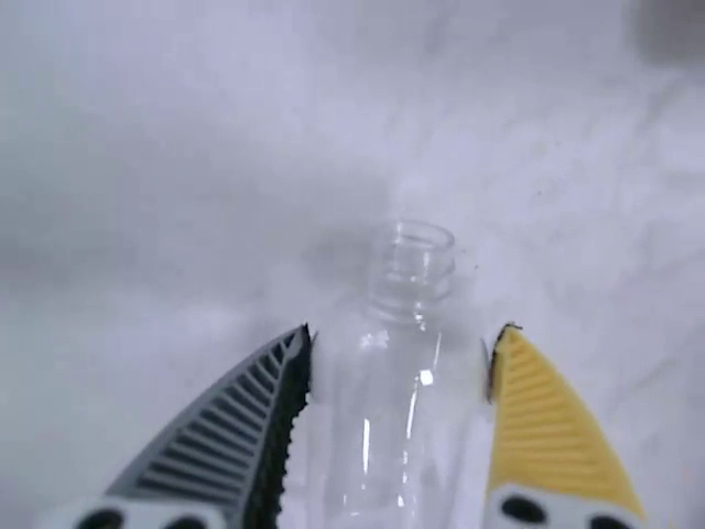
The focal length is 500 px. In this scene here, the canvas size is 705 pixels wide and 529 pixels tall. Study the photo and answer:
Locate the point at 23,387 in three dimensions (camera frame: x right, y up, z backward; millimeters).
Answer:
(-94, -34, -143)

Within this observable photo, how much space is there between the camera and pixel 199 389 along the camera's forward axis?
14.4 cm

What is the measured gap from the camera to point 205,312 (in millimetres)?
134

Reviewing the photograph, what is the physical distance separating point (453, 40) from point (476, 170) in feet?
0.10

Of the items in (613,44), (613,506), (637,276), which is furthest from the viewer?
(637,276)

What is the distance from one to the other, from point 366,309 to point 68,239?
78 mm

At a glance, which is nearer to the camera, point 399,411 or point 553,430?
point 553,430

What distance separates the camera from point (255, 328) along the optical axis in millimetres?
137

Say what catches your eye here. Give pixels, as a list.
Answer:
- clear bottle (402,364)

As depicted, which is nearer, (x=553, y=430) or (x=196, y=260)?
(x=553, y=430)

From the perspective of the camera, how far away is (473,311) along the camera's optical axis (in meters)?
0.14

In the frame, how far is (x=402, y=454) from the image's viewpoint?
145 mm

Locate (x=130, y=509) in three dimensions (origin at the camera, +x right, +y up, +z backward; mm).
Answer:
(-32, -35, -72)

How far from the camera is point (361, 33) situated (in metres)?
0.11

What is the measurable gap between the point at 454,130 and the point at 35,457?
0.513 feet

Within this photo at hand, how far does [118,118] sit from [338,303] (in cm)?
6.9

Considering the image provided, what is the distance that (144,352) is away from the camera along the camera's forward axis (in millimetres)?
139

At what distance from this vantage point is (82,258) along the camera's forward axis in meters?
0.13
